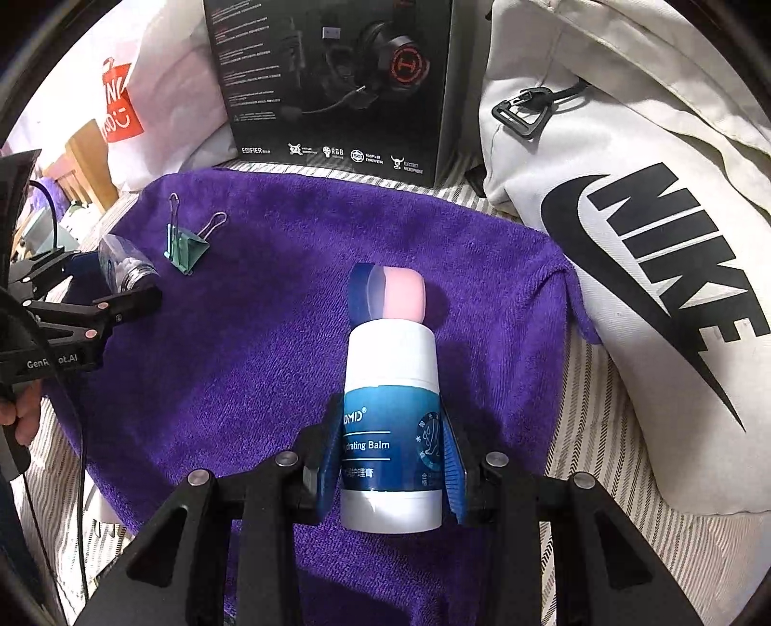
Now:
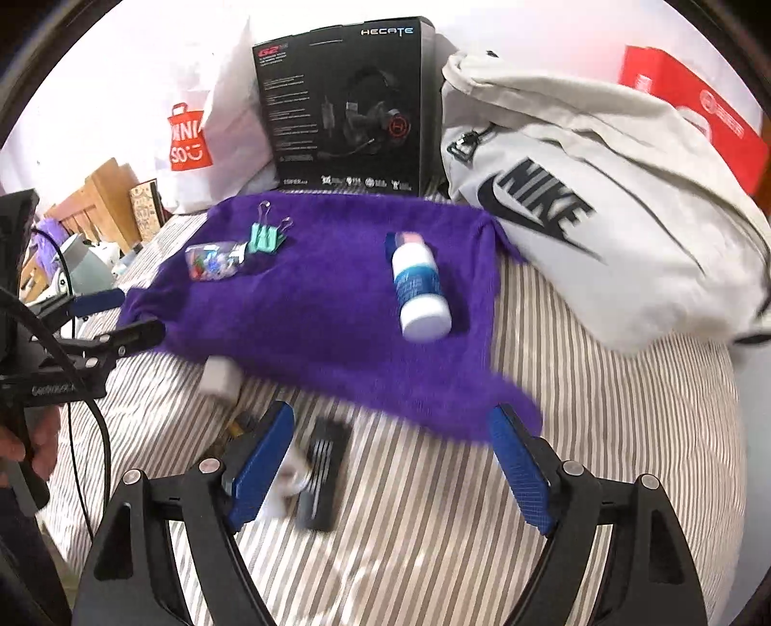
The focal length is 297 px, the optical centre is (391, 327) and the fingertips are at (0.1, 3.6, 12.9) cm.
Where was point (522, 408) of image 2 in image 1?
out of view
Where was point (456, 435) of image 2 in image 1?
out of view
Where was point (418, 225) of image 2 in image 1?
[420, 244]
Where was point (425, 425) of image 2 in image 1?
out of view
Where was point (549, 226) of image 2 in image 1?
[676, 320]
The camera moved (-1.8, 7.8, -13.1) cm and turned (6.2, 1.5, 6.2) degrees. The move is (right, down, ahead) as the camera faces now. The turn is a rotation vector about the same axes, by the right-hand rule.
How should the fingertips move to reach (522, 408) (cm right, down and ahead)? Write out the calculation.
In image 1: out of view, so can't triangulate
Depth ≈ 17.1 cm
Right of the camera ≈ 8.3 cm
Down from the camera ≈ 5.2 cm
From the fingertips = (right, down, depth) - fingertips = (8.3, 5.2, 17.1) - (0.1, 3.6, 12.9) = (8.2, 1.6, 4.2) cm
Between the fingers? no
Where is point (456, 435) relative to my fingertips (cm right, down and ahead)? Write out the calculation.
In image 1: out of view, so can't triangulate
Depth ≈ 17.7 cm
Right of the camera ≈ 4.1 cm
Down from the camera ≈ 6.9 cm
From the fingertips = (right, down, depth) - fingertips = (4.1, 6.9, 17.7) - (0.1, 3.6, 12.9) = (4.0, 3.3, 4.8) cm
Between the fingers? no
